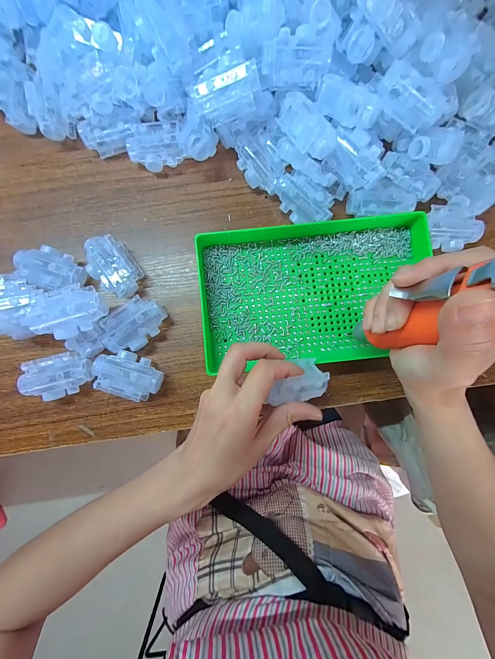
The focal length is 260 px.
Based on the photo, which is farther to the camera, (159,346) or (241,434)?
(159,346)

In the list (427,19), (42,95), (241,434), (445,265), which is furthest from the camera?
(42,95)

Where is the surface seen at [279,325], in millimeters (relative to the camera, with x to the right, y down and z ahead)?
(36, -4, 294)

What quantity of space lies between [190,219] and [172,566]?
45.1 cm

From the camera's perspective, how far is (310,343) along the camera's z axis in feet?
0.96

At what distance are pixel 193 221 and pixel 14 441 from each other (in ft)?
1.06

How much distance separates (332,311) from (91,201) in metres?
0.31

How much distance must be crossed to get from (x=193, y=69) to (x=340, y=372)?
36.8 cm

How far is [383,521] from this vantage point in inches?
14.63

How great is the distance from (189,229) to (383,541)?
48.0cm

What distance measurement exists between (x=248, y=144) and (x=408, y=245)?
0.21 metres

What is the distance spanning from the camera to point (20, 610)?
0.21m

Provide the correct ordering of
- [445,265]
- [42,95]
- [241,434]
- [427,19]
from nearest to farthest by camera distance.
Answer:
[445,265] < [241,434] < [427,19] < [42,95]

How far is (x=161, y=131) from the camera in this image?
298 millimetres

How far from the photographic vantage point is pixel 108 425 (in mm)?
293

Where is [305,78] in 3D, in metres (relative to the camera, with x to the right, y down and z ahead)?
(0.060, -0.261, 0.274)

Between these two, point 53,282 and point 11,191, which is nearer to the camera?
point 53,282

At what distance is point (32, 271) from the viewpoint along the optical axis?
27.9 centimetres

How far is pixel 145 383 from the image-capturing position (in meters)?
0.27

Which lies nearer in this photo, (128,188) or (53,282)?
(53,282)

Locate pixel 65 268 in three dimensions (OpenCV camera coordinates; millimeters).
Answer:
(-195, -65, 283)

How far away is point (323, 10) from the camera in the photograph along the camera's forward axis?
10.15 inches

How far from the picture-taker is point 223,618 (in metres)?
0.27
